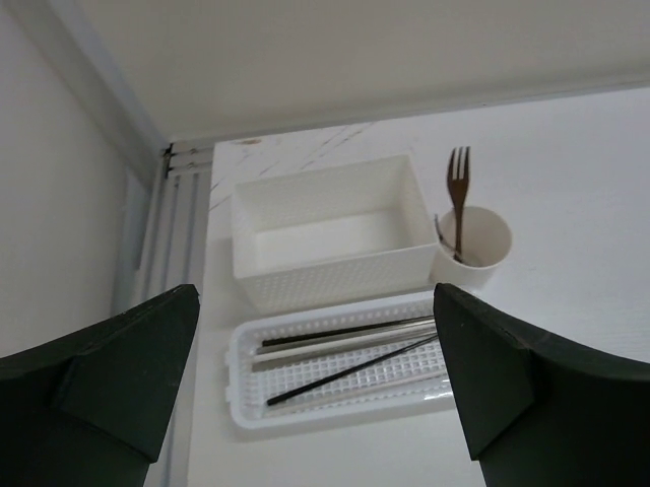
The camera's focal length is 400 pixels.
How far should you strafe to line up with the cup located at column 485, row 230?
6.9 inches right

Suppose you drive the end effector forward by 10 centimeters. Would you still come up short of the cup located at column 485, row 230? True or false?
True

